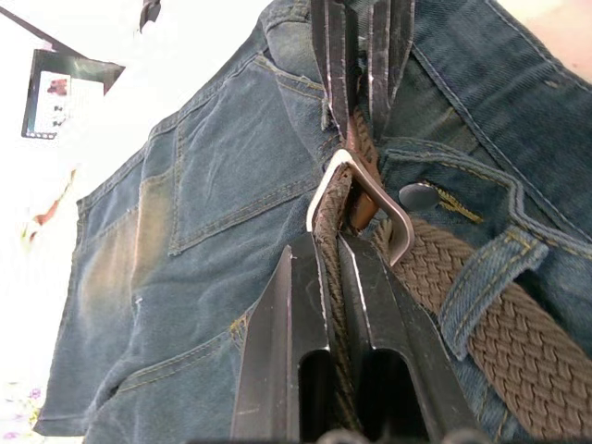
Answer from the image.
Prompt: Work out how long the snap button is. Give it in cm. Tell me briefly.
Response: The overall length of the snap button works out to 1.7 centimeters.

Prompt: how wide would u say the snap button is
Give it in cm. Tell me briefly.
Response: The true width of the snap button is 1.2 centimeters.

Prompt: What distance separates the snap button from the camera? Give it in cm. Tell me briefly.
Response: Relative to the camera, the snap button sits at a depth of 16.0 centimeters.

